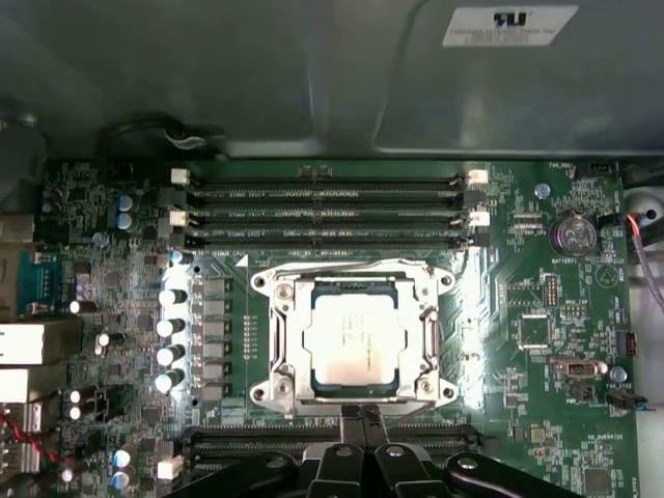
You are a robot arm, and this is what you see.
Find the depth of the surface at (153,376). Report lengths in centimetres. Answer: It's 20.4 cm away.
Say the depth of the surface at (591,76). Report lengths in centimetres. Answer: The surface at (591,76) sits about 13.3 cm away.
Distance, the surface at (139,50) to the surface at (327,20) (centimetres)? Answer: They're about 5.9 cm apart.
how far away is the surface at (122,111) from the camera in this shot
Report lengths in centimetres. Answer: Looks like 16.3 cm.
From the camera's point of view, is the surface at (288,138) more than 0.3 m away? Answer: Nope
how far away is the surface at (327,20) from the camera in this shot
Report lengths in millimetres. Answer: 108 mm from the camera.
